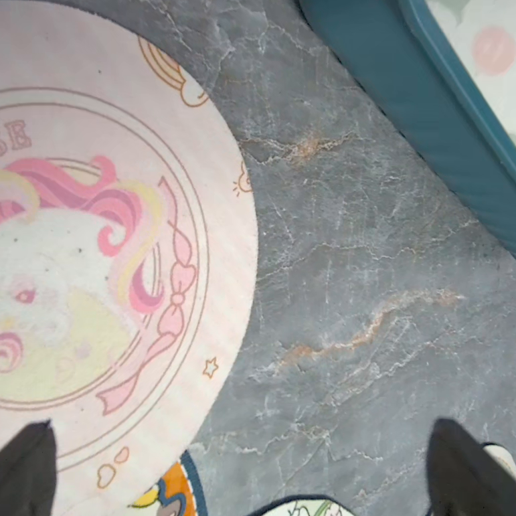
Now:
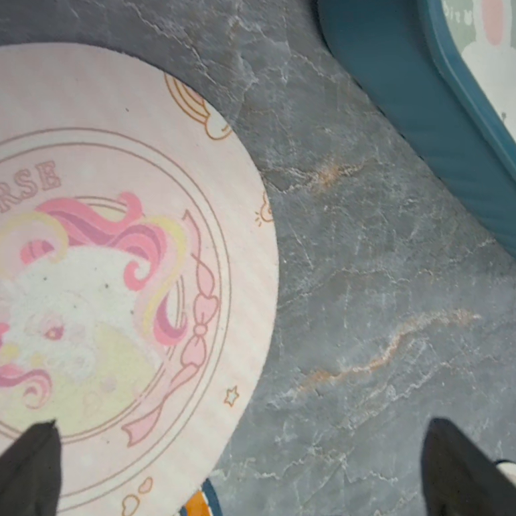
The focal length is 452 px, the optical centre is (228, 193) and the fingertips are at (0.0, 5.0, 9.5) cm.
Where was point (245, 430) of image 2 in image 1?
[225, 403]
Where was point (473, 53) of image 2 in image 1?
[455, 32]
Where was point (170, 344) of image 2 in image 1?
[146, 312]
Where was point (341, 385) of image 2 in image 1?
[324, 361]
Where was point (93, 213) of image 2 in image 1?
[65, 175]
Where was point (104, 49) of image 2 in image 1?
[75, 10]
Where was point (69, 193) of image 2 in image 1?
[40, 153]
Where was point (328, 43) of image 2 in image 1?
[306, 15]
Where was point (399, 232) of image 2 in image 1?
[380, 209]
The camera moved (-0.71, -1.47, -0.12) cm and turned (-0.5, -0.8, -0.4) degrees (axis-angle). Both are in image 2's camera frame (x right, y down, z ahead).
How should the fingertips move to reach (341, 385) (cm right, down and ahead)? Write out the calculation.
Same point in image 1: (324, 361)
Lens distortion: small
Without the rotation = (324, 361) rotated by (0.5, 0.8, 0.4) degrees = (329, 358)
Shift in y = 358 - 385 = -27 px
Pixels from centre = 358 - 193 = 165 px
Depth = (focal length * move down - pixels from centre * move ahead) / shift = (452 * (-1.47) - 165 * (-0.12)) / (-27) = (-664.44 - (-19.8)) / (-27) = -644.64 / (-27) = 23.9 cm
Right of the camera ≈ 6.0 cm
Down from the camera ≈ 9.6 cm
Offset = (right, down, depth) - fingertips = (6.0, 9.6, 23.9) - (0.0, 5.0, 9.5) = (6.0, 4.6, 14.4) cm
Between the fingers? no
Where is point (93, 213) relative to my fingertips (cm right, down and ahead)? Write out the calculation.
Same point in image 1: (65, 175)
Lens distortion: small
Without the rotation = (65, 175) rotated by (0.5, 0.8, 0.4) degrees = (72, 170)
Shift in y = 170 - 213 = -43 px
Pixels from centre = 170 - 193 = -23 px
Depth = (focal length * move down - pixels from centre * move ahead) / shift = (452 * (-1.47) - (-23) * (-0.12)) / (-43) = (-664.44 - 2.76) / (-43) = -667.2 / (-43) = 15.5 cm
Right of the camera = (x - centre x) * depth / focal length = (93 - 228) * 15.5 / 452 = -4.6 cm
Down from the camera = (y - centre y) * depth / focal length = (213 - 193) * 15.5 / 452 = 0.7 cm
Offset = (right, down, depth) - fingertips = (-4.6, 0.7, 15.5) - (0.0, 5.0, 9.5) = (-4.6, -4.3, 6.0) cm
Between the fingers? no
